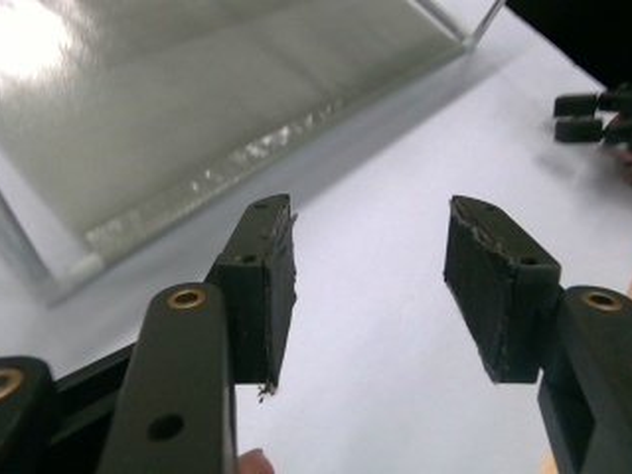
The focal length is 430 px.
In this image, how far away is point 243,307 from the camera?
0.082 meters

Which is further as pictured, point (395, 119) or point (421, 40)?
point (421, 40)

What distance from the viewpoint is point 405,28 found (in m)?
0.457

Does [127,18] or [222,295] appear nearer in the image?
[222,295]

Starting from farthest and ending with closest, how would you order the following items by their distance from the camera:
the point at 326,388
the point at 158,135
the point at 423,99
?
the point at 423,99, the point at 158,135, the point at 326,388

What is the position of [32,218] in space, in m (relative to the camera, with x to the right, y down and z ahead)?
(-0.165, -0.011, 0.260)

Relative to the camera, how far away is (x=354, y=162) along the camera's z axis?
0.351 metres

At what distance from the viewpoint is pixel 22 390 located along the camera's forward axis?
0.186 ft

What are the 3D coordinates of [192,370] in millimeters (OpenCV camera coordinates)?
(-17, 18, 59)

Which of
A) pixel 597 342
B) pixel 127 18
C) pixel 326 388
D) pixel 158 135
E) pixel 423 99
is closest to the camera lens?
pixel 597 342

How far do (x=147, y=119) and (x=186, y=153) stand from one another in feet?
0.126

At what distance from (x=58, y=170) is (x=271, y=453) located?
0.705 feet

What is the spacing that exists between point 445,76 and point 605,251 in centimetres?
23.4

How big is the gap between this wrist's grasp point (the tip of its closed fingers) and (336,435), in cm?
18.6

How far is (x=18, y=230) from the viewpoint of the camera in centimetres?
25.4

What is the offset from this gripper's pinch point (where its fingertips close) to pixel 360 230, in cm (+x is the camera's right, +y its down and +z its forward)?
(2.2, -0.1, 21.4)

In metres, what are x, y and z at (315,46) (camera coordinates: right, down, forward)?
(0.000, -0.179, 0.402)

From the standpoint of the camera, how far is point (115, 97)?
0.316 metres

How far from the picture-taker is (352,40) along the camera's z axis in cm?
42.2

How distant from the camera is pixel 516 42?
20.19 inches

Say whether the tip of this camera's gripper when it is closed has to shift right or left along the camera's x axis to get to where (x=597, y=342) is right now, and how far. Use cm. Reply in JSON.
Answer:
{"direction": "right", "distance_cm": 3.0}

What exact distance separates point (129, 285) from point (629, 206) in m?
0.469

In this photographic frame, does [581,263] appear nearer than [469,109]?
Yes

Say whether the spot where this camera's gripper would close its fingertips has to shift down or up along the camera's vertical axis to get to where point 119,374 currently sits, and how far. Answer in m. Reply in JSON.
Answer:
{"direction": "down", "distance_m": 0.028}

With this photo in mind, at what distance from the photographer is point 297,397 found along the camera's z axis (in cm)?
25.4

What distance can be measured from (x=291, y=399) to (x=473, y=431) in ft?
0.398

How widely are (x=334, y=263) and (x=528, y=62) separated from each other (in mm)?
389
